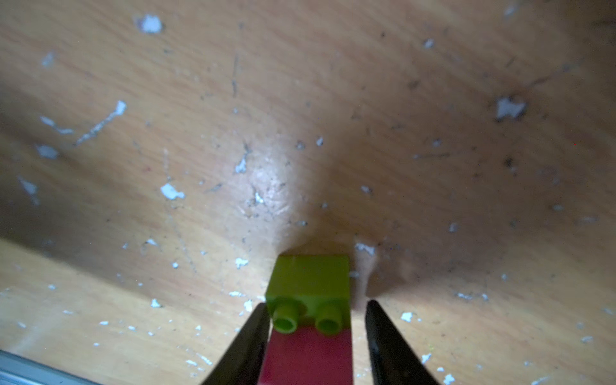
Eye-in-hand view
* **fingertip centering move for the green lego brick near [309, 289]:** left by 1 millimeter and up by 24 millimeters
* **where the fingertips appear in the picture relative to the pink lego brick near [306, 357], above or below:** above
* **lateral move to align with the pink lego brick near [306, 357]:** left by 2 millimeters
